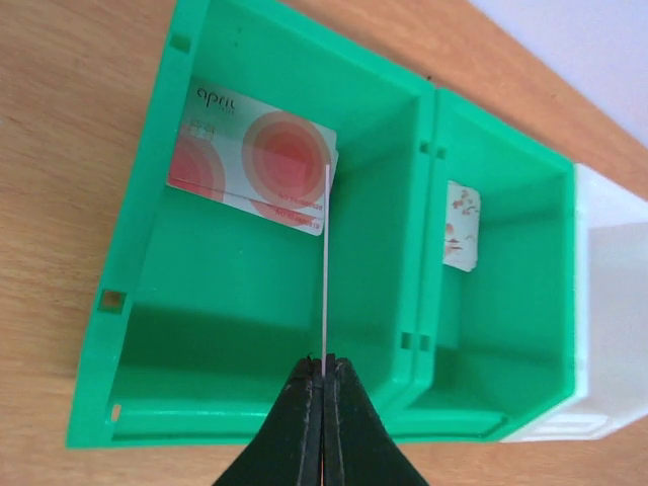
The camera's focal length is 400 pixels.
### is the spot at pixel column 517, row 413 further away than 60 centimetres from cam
No.

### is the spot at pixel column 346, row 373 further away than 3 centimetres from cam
Yes.

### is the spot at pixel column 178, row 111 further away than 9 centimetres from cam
Yes.

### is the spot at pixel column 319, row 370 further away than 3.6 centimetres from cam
Yes.

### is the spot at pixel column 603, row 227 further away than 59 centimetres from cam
No.

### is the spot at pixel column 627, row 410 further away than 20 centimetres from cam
Yes.

